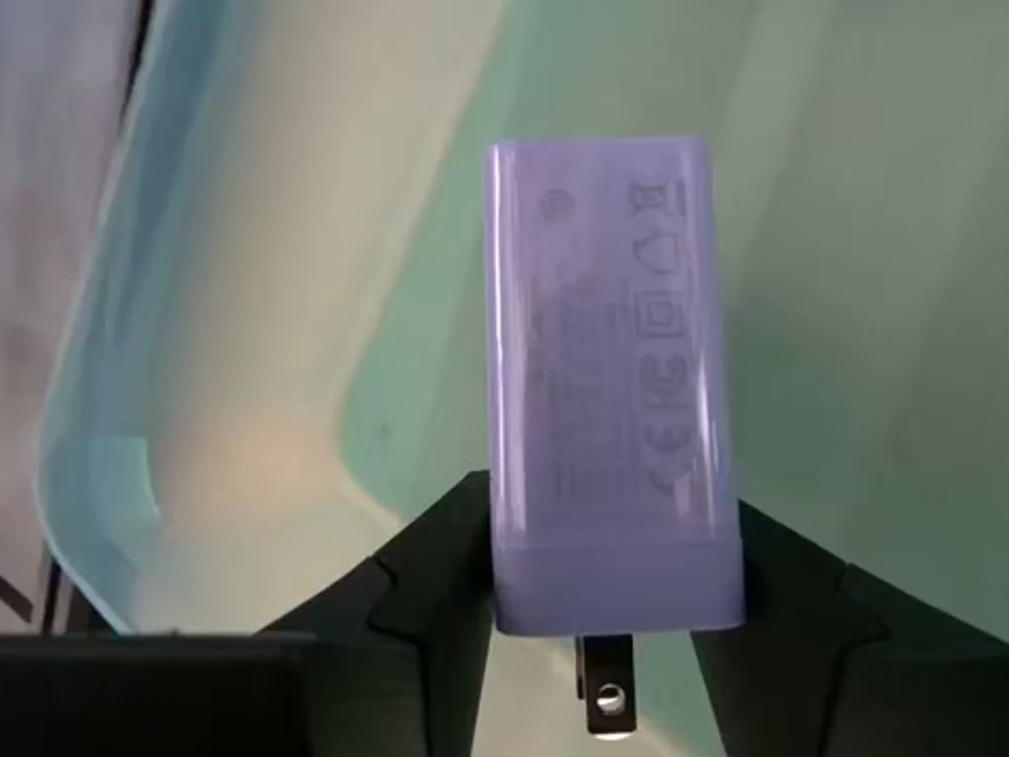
What is the depth value of the lavender block? Use centimetres.
8.2
How broad is the lavender block? Use centimetres.
2.8
Roughly how long would you say the lavender block is? Use centimetres.
6.0
